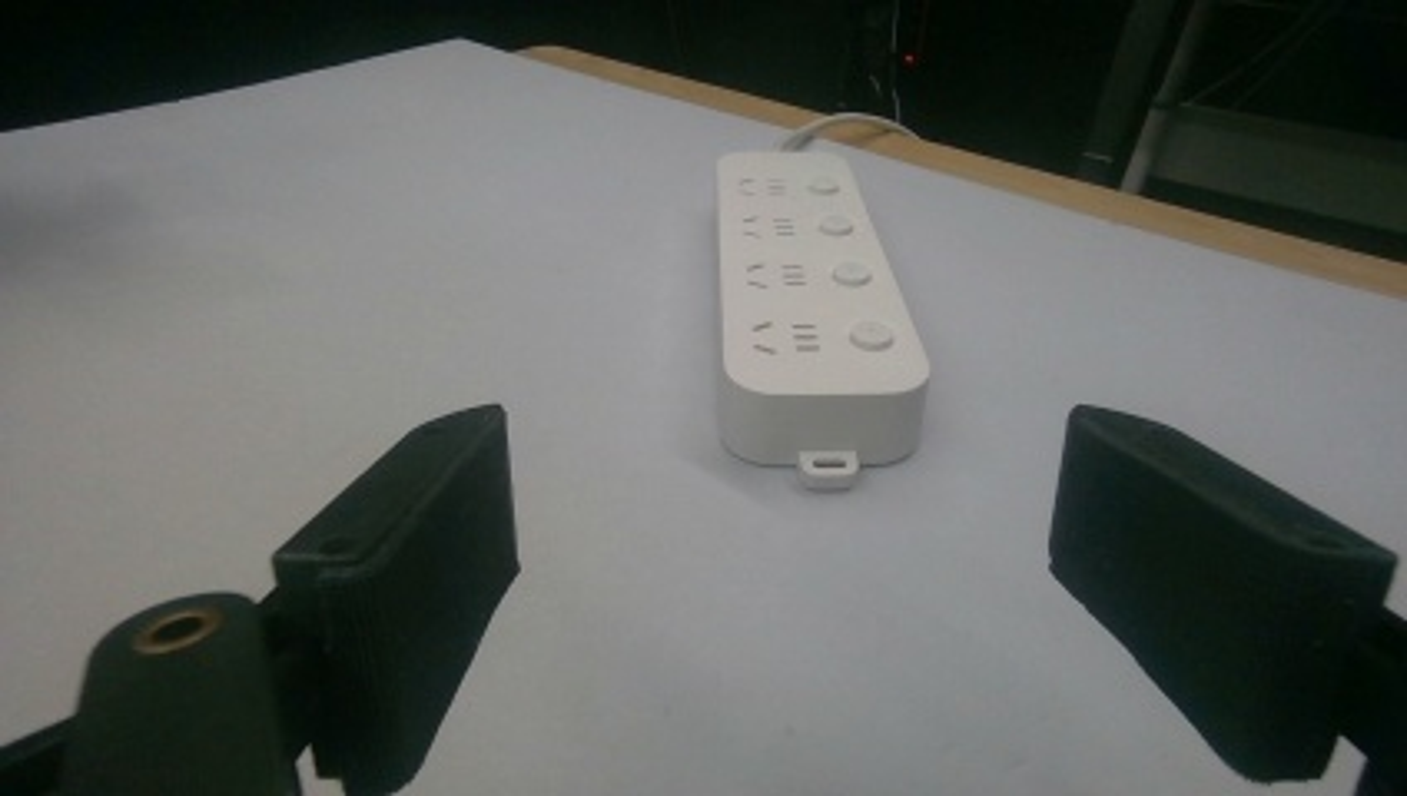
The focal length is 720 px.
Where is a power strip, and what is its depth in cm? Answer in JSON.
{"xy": [814, 306], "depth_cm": 25.9}
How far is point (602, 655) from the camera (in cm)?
18.5
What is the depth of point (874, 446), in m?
0.236
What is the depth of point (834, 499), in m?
0.229
